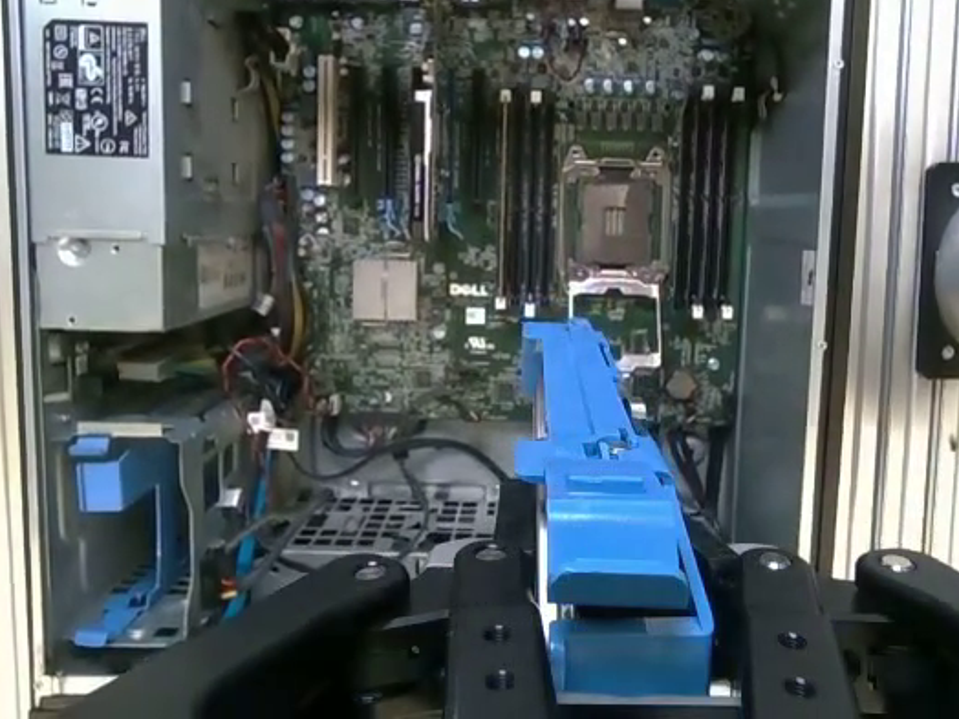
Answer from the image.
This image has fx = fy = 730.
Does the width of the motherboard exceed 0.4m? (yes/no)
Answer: No
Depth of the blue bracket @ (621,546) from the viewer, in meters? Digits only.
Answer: 0.110
